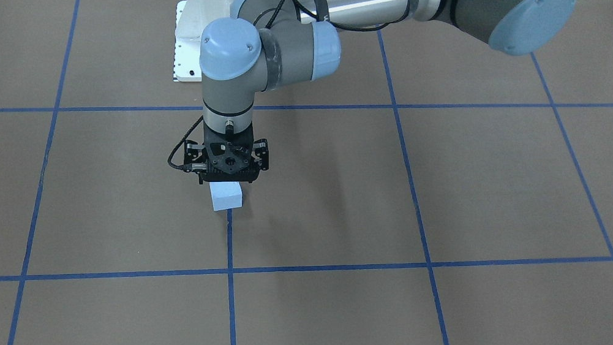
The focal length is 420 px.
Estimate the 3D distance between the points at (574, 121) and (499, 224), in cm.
37.7
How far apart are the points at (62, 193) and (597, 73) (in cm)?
134.7
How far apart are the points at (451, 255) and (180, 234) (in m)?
0.56
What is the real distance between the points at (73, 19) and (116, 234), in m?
0.61
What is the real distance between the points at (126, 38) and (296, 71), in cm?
68.2
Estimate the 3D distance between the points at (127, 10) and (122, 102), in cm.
30.3
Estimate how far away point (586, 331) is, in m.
0.81
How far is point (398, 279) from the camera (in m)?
0.84
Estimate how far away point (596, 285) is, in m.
0.86
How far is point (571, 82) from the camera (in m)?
1.08
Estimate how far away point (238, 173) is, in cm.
61.9
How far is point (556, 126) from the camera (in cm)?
101.9
